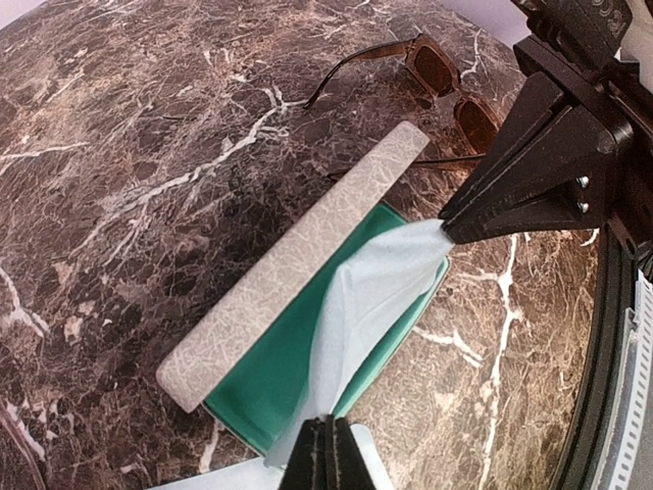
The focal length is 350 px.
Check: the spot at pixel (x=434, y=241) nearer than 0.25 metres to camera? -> yep
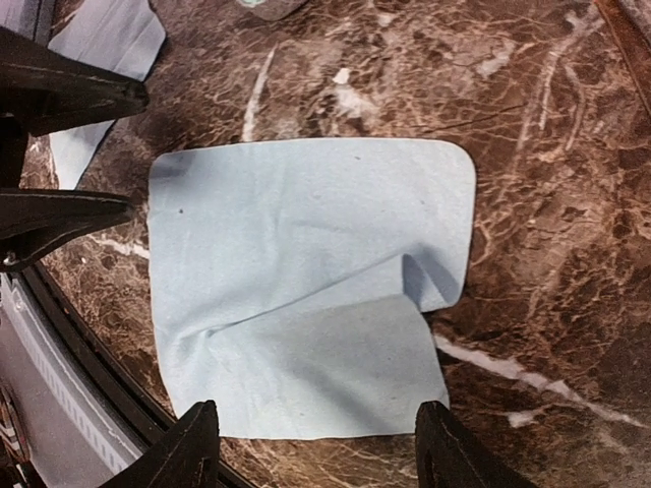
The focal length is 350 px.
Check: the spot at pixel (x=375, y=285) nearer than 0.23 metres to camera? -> yep
